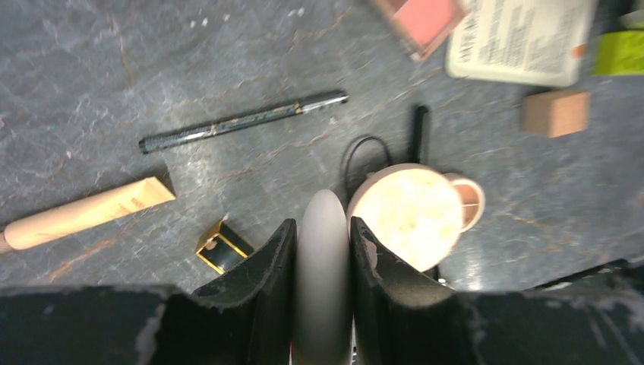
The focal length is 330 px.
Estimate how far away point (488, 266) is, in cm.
31.3
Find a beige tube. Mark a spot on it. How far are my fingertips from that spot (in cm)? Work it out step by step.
Where the fingertips would meet: pixel (322, 224), depth ≈ 14.9 cm
Beige tube: pixel (97, 209), depth ≈ 20.7 cm
Ahead = object depth - fingertip depth = 20.7 - 14.9 = 5.8 cm
Right of the fingertips ≈ -14.4 cm
Down from the fingertips ≈ -0.2 cm
Straight-line distance = √(ahead² + right² + down²) = √(5.8² + (-14.4)² + (-0.2)²) = 15.5 cm
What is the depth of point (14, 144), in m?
0.202
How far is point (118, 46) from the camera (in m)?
0.197
